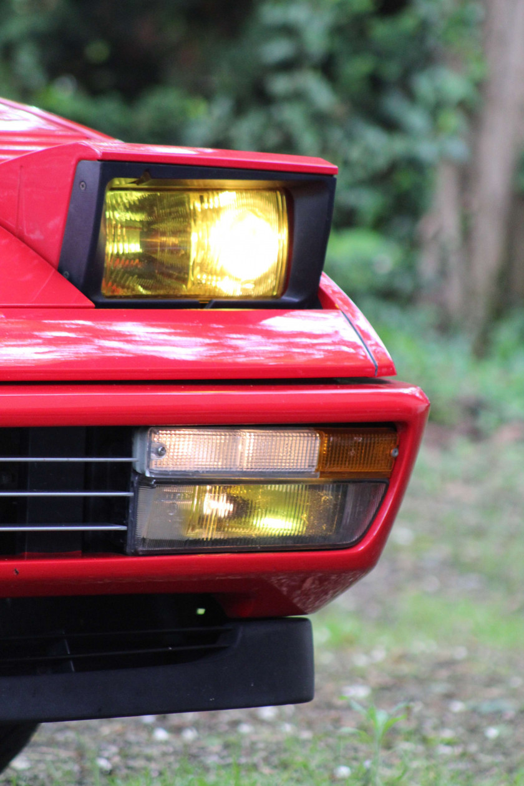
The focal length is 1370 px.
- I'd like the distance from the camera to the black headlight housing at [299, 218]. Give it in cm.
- approx. 149.0cm
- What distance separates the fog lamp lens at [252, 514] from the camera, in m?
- approx. 1.441m
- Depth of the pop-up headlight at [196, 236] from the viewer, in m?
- approx. 1.473m
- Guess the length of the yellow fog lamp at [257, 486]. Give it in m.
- approx. 0.264m
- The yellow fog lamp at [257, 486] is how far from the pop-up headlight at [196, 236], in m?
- approx. 0.277m
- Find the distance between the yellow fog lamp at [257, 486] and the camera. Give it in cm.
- approx. 143.2cm
